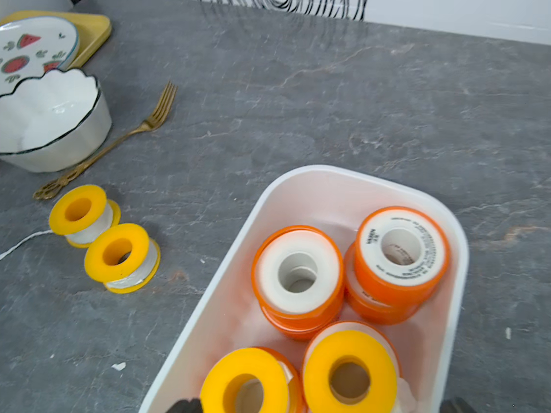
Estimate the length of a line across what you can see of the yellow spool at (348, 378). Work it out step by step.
True size ≈ 5.9 cm
Edges: (303, 374), (397, 383)
Size in the image = √((397 − 303)² + (383 − 374)²) = 94 px
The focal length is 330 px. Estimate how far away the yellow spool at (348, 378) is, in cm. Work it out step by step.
Distance = focal length × true size / size in the image = 330 × 5.9 / 94 = 20.7 cm
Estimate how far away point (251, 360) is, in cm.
22.1
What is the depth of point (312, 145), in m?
0.381
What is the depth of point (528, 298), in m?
0.273
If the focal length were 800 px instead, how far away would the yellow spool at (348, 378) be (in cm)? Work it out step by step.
Distance = focal length × true size / size in the image = 800 × 5.9 / 94 = 50.2 cm
